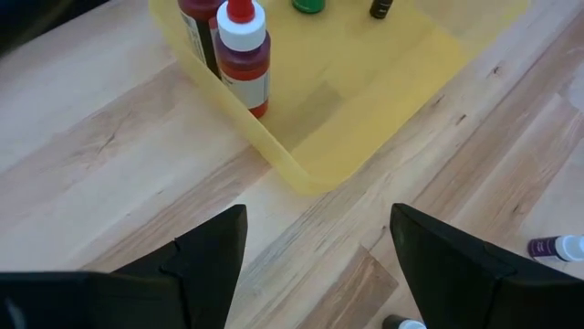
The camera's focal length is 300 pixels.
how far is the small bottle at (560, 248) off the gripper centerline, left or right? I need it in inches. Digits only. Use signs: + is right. 7.3
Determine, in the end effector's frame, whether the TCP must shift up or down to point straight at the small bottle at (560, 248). down
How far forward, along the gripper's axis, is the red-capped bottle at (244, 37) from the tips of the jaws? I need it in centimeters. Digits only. 7.7
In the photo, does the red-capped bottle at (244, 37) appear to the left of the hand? Yes
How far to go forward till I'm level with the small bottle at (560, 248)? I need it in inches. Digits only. 3.4
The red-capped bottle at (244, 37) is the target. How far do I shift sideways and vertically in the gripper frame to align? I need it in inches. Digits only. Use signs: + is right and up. [-1.5, 2.6]
